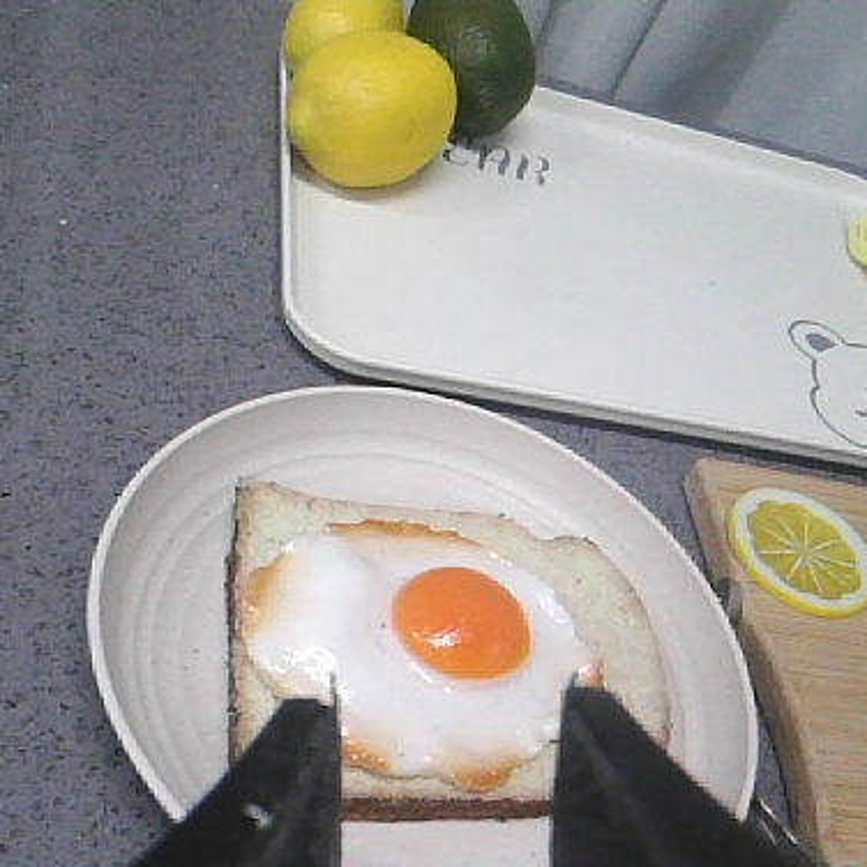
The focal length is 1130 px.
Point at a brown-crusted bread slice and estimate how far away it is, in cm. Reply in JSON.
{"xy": [270, 513], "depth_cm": 34.0}
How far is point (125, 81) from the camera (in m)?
0.516
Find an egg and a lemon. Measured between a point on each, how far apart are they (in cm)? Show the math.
Egg: at (446, 651), depth ≈ 31.9 cm
Lemon: at (794, 543), depth ≈ 41.2 cm
Gap across the image ≈ 12.9 cm
Depth gap = 41.2 - 31.9 = 9.3 cm
Distance = √(gap across the image² + depth gap²) = √(12.9² + 9.3²) = 15.9 cm
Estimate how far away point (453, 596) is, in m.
0.330
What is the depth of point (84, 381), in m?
0.381
